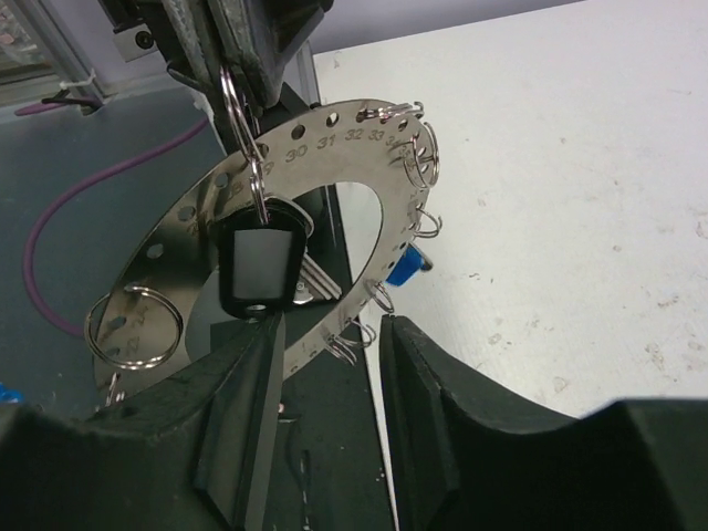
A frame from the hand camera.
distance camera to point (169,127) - 0.58 meters
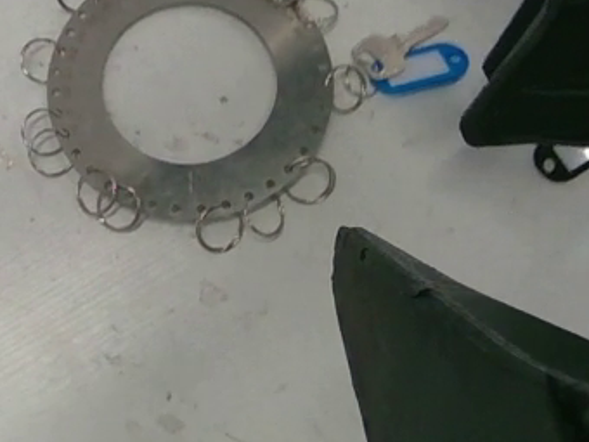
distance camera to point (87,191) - 0.35 meters
